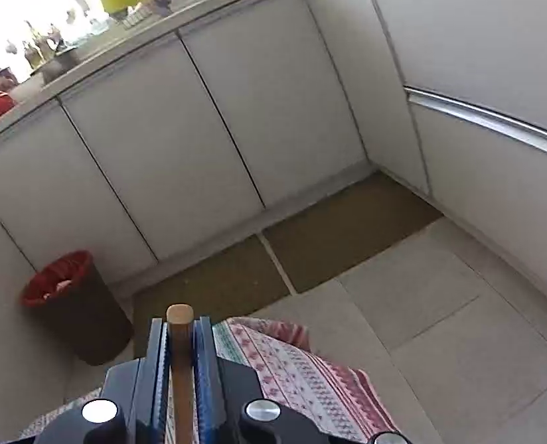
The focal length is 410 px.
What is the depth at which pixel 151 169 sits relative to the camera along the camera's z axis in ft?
3.937

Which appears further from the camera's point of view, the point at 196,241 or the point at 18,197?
the point at 196,241

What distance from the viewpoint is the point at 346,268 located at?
1115mm

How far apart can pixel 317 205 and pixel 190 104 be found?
0.559 m

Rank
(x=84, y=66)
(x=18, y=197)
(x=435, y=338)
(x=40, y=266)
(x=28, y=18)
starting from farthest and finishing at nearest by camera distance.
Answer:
(x=28, y=18), (x=40, y=266), (x=18, y=197), (x=84, y=66), (x=435, y=338)

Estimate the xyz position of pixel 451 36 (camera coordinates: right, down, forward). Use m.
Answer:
(0.340, -0.328, 0.643)

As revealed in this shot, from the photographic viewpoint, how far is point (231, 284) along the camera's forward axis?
124.2cm

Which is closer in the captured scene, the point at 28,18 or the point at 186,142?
the point at 186,142

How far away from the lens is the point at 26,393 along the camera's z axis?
0.870m

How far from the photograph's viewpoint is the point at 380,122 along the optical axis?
1152 millimetres

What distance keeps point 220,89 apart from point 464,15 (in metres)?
0.764

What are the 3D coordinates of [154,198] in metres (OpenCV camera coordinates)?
(-0.370, -0.076, 1.240)

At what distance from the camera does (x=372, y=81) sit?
1.056m

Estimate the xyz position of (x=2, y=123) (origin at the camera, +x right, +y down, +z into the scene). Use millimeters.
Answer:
(-779, -303, 985)

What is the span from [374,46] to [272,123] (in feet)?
1.422

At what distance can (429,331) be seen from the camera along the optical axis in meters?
0.833

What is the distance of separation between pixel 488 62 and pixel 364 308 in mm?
623

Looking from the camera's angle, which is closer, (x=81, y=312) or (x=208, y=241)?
(x=81, y=312)

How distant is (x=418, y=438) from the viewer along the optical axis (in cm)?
64.1

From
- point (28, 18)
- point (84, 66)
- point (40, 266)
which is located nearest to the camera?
point (84, 66)

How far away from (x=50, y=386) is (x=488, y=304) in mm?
1174

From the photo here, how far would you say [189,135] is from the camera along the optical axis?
1.190 meters

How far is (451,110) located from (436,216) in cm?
43.6
